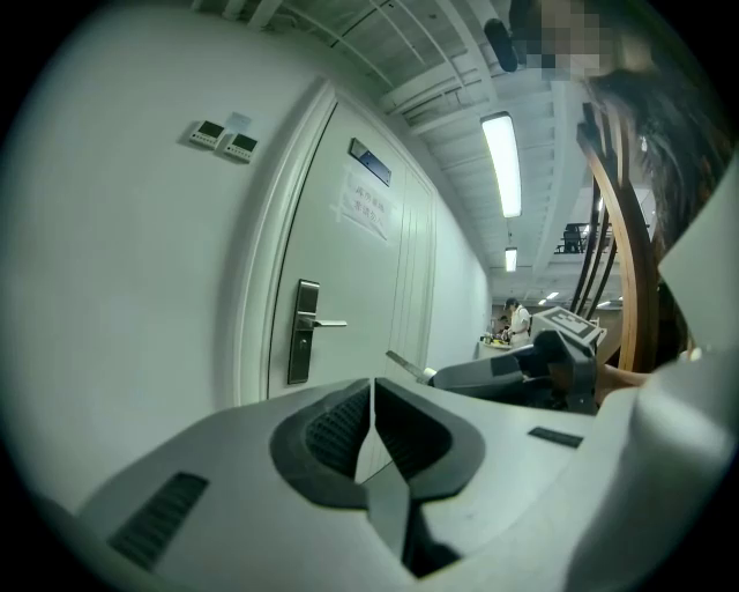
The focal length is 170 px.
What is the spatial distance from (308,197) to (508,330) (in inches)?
128.90

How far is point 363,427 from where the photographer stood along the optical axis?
0.095 metres

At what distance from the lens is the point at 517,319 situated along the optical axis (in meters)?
2.306

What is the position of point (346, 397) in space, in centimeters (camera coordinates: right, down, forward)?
(-1.2, 5.3, 8.3)

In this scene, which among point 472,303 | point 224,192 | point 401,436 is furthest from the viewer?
point 472,303

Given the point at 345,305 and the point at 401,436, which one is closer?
the point at 401,436

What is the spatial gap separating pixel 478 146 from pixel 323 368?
6.495ft

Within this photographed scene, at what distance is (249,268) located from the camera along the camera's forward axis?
385mm

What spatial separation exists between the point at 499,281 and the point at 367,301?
420.9cm

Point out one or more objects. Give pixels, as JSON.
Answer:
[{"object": "key", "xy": [403, 365]}]

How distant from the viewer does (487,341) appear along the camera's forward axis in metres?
2.423

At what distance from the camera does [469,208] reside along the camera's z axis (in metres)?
1.988

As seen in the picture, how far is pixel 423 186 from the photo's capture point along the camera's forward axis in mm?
1100

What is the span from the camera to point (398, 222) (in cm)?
88.4

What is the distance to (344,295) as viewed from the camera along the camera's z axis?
63.9 cm

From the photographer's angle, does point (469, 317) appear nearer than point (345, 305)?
No

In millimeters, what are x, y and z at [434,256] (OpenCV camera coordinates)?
(445, -270, 1158)

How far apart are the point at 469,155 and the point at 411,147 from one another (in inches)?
26.12
